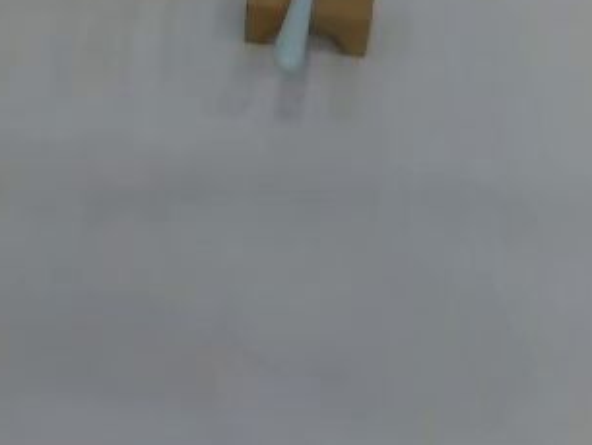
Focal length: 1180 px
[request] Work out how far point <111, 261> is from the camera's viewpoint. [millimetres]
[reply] 521 mm
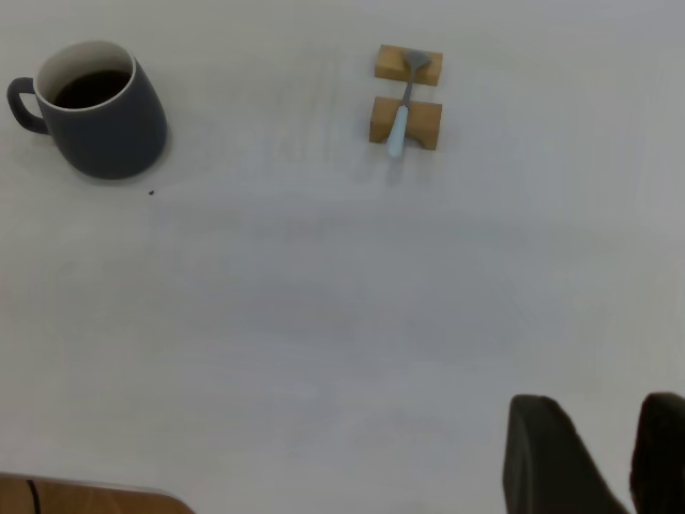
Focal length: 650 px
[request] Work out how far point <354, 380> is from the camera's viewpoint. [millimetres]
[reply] 481 mm
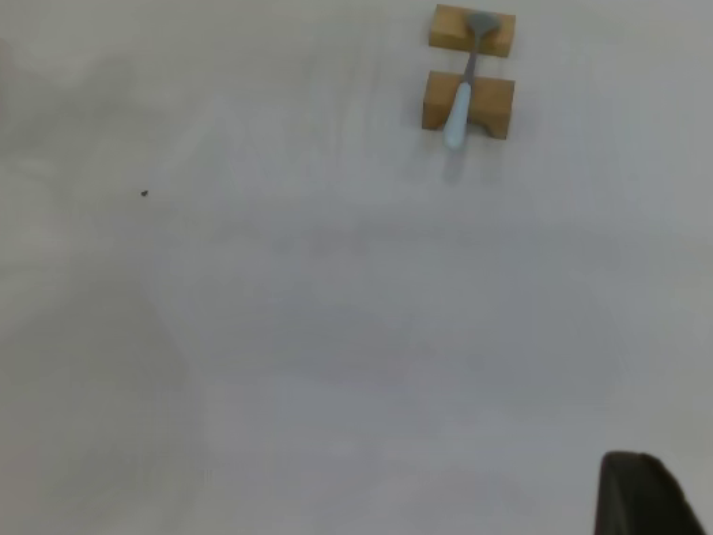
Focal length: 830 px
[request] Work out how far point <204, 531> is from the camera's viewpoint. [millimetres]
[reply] 454 mm
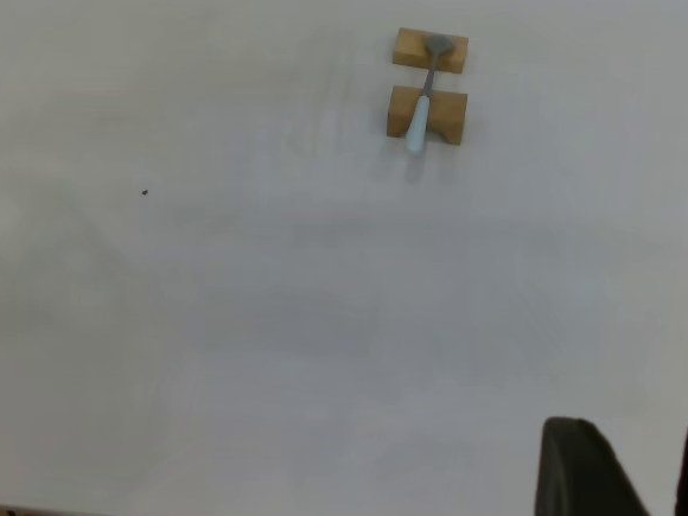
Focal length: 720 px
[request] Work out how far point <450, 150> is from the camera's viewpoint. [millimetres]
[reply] 579 mm
